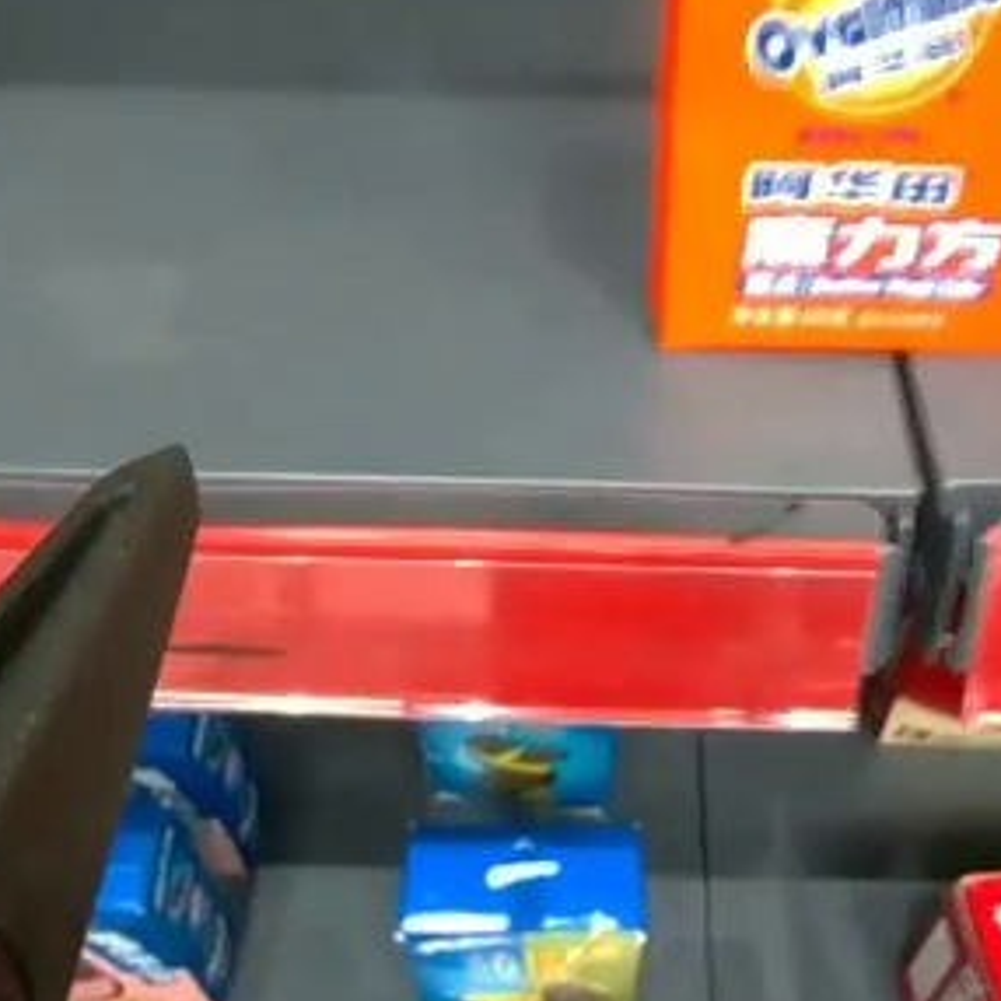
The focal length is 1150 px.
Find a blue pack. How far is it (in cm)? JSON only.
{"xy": [523, 894], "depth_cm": 47.1}
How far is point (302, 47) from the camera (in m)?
0.319
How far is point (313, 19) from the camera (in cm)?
32.8
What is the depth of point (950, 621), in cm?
22.4
